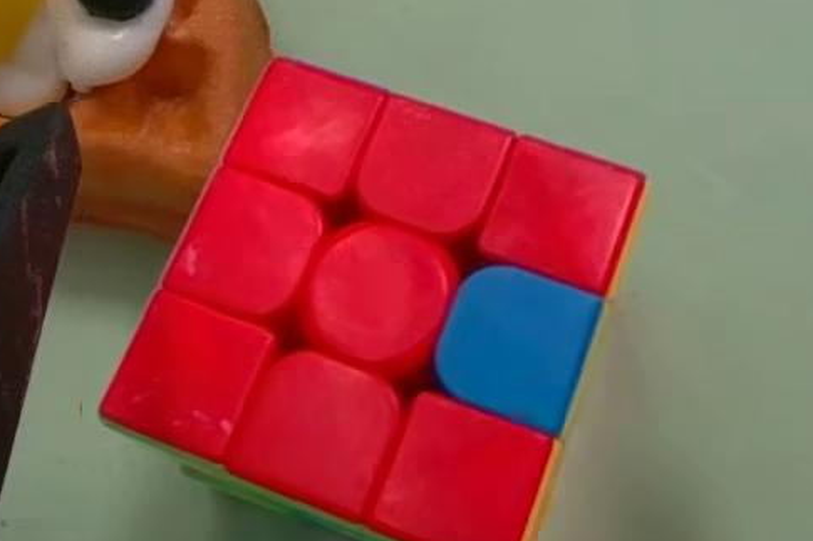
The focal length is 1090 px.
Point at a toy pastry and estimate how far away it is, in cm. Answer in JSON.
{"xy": [36, 4], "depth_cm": 17.0}
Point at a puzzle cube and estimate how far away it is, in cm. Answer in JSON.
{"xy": [379, 322], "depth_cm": 13.8}
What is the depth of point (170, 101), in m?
0.179
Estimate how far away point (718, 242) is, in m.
0.198
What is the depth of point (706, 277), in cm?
19.5
